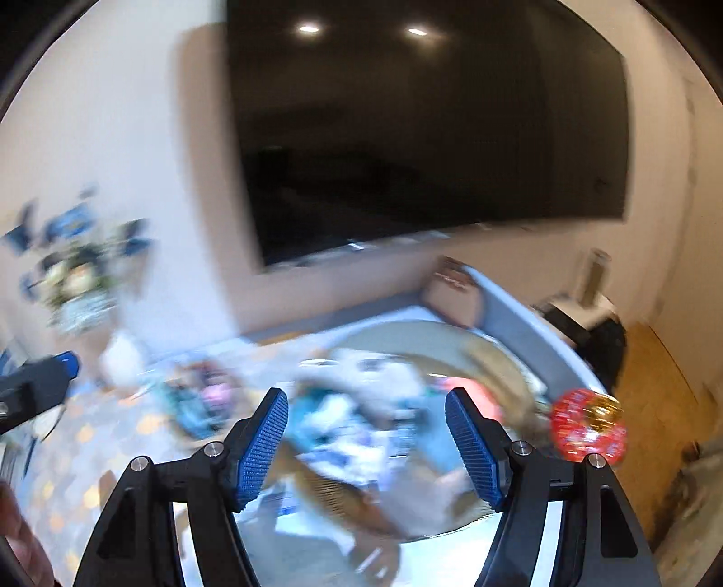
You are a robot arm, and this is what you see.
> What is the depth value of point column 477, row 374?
Approximately 14.6 inches
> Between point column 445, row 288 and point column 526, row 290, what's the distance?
Approximately 19.3 inches
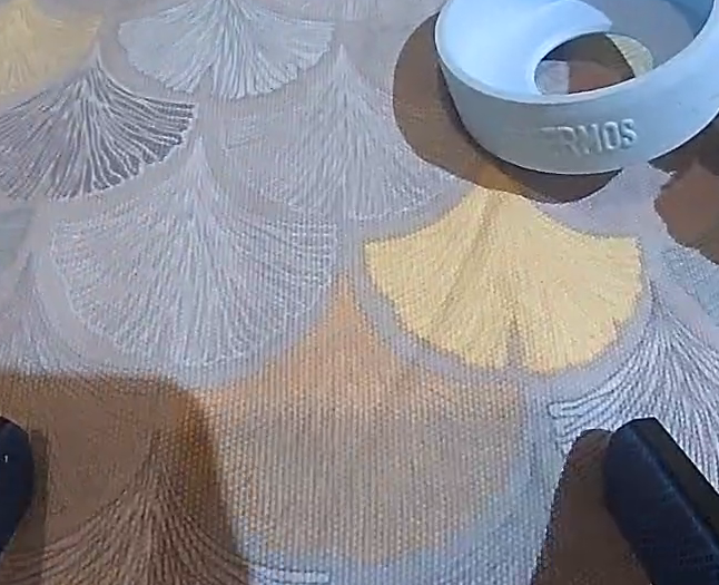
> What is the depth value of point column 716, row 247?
Approximately 5.2 inches
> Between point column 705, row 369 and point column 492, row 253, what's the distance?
Approximately 1.9 inches
